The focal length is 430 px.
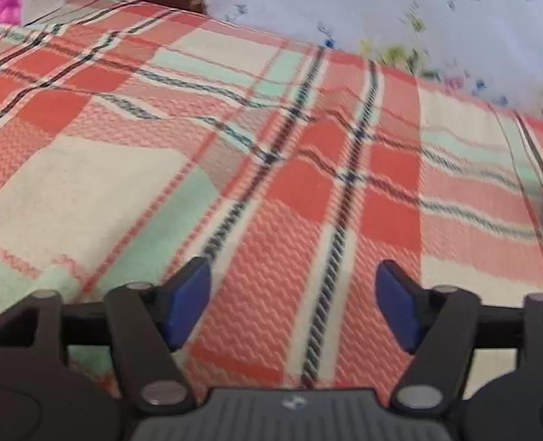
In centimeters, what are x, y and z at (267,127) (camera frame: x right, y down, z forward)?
(-0.3, -5.2, 23.9)

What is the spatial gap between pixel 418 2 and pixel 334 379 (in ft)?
1.152

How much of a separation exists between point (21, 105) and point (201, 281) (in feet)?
0.549

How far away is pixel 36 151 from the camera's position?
0.185m

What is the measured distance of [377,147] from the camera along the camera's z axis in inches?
9.89

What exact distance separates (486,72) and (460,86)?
3.2 cm

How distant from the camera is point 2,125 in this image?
0.193 metres

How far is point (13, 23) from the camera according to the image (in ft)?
0.909

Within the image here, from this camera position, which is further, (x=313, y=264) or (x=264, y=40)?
(x=264, y=40)

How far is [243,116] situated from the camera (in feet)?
0.788

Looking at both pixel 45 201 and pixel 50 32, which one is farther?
pixel 50 32

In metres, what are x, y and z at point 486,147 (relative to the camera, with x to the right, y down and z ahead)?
(0.156, -0.050, 0.283)

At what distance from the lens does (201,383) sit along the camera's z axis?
0.128 meters

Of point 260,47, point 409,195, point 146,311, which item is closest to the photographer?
point 146,311

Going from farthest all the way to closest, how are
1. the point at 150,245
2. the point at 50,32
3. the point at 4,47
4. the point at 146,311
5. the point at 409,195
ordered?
1. the point at 50,32
2. the point at 4,47
3. the point at 409,195
4. the point at 150,245
5. the point at 146,311

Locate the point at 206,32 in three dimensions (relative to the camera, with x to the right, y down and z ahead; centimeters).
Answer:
(-5.7, -15.8, 34.2)

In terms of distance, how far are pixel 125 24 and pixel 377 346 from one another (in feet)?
1.045

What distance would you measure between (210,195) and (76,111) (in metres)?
0.096

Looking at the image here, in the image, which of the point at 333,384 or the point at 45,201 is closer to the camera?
the point at 333,384

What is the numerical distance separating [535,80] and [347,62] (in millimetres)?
205

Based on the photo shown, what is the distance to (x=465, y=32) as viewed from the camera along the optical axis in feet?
1.169

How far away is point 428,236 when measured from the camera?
0.668ft

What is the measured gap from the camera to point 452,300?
3.65 inches
